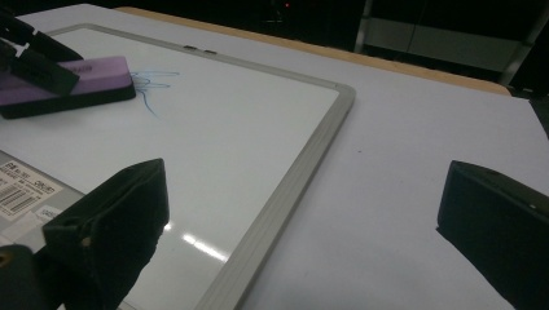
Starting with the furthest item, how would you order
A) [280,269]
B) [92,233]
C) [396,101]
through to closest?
[396,101] > [280,269] > [92,233]

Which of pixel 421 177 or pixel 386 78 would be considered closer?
pixel 421 177

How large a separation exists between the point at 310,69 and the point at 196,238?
0.922 feet

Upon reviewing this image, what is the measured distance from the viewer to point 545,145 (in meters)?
0.269

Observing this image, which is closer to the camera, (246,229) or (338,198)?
(246,229)

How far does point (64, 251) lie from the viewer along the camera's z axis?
0.054 m

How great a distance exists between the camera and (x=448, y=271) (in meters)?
0.161

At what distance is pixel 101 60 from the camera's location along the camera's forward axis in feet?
0.931

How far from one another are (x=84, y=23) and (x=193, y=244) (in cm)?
46.4

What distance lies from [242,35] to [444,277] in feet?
1.564

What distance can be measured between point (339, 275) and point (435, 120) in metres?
0.213

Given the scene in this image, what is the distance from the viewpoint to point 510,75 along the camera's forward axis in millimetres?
1353

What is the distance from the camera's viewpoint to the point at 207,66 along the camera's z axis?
0.348m

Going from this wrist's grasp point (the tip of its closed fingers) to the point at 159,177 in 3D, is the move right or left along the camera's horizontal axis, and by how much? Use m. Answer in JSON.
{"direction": "left", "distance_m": 0.041}

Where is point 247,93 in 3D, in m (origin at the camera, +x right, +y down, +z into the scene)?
(-0.028, -0.066, 0.302)

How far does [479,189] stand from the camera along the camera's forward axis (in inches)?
2.92

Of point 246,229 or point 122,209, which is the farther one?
point 246,229

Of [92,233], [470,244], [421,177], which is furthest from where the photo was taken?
[421,177]

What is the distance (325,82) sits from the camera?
12.85 inches

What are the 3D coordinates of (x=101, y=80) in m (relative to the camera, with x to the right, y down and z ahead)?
(-0.159, -0.068, 0.258)

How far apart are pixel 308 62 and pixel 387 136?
7.07 inches

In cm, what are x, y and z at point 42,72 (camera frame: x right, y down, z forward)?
(-18.7, -6.6, 22.6)

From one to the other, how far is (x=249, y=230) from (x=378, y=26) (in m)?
1.666

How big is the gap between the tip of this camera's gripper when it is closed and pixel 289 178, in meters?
0.094

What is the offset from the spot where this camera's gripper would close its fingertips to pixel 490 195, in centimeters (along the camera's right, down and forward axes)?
(4.6, 0.4, -4.1)

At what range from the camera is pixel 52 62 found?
0.756 ft

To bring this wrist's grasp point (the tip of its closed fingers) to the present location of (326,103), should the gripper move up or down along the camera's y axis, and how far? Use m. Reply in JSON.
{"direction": "up", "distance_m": 0.059}
